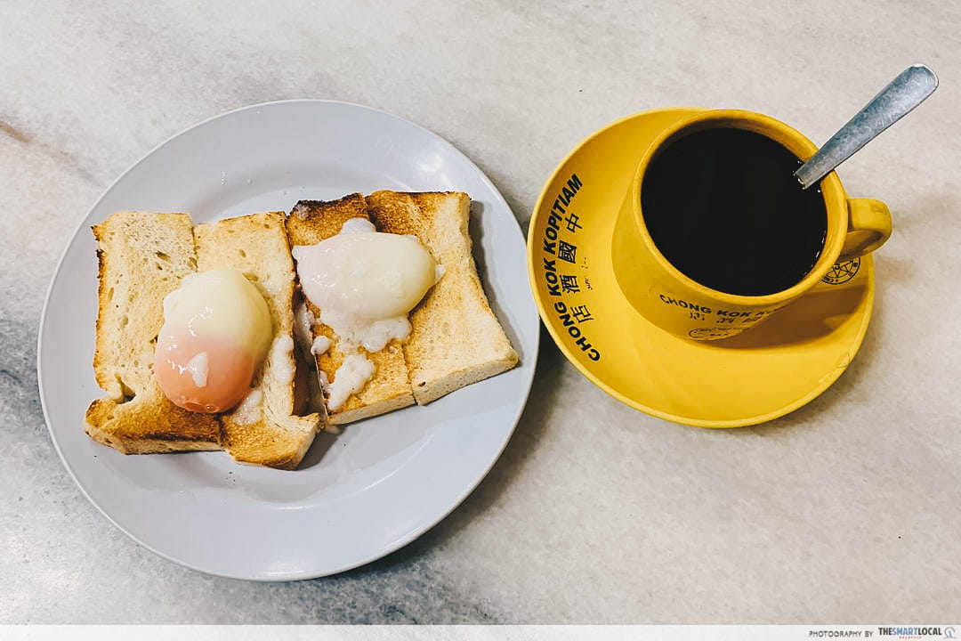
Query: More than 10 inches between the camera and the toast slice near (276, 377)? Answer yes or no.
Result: yes
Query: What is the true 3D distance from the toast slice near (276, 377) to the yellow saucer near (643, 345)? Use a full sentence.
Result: A string stretched from the toast slice near (276, 377) to the yellow saucer near (643, 345) would measure 16.4 centimeters.
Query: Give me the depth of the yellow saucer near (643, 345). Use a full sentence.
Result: Relative to the camera, the yellow saucer near (643, 345) sits at a depth of 37.3 centimeters.
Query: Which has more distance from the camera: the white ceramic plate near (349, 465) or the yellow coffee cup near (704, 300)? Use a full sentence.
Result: Comparing the yellow coffee cup near (704, 300) with the white ceramic plate near (349, 465), the object at greater depth is the white ceramic plate.
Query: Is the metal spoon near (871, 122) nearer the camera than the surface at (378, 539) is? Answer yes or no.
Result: yes
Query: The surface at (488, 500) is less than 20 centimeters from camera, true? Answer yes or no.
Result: no
